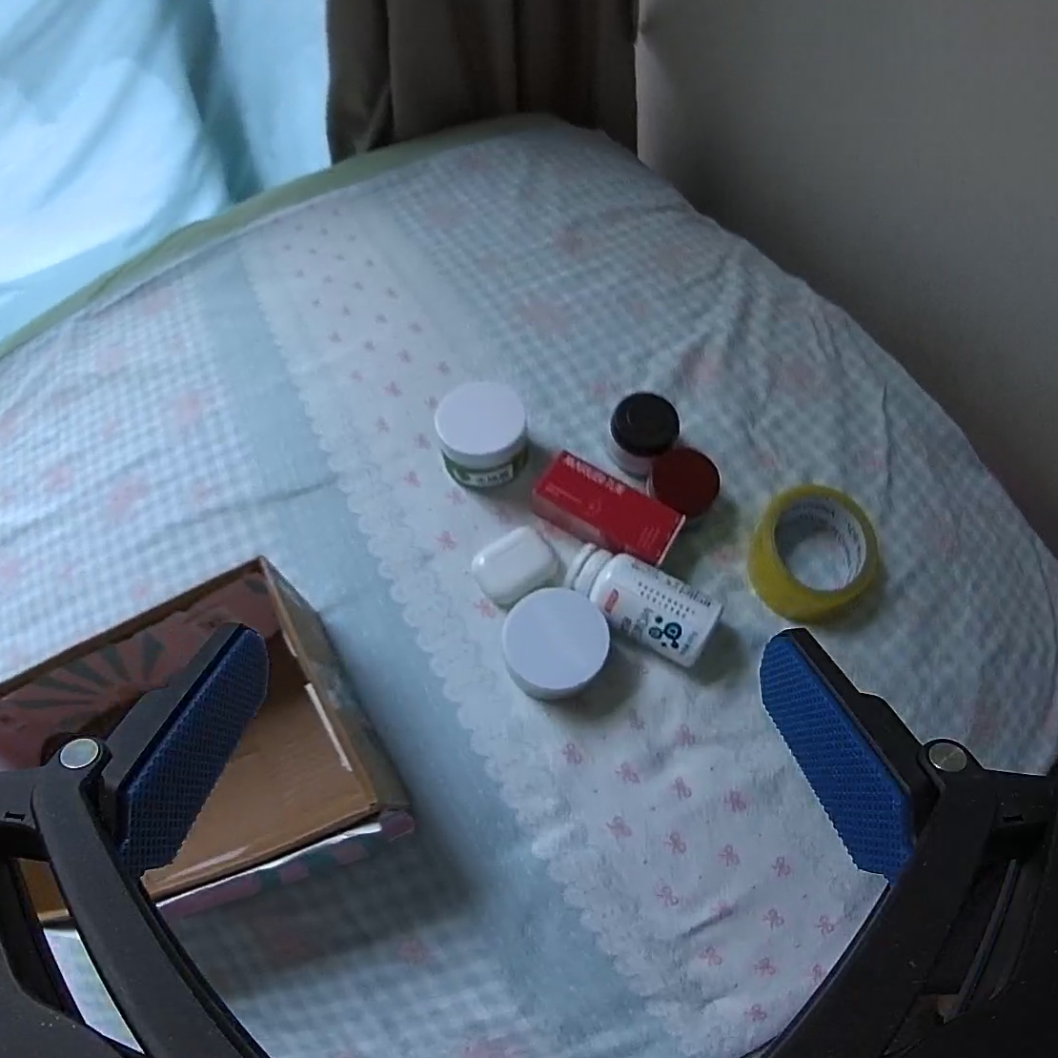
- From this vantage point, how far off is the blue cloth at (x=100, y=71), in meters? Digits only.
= 0.570
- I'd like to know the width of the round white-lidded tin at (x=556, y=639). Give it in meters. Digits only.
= 0.068
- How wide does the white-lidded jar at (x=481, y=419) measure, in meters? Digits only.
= 0.064
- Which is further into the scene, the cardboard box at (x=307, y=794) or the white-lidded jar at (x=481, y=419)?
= white-lidded jar
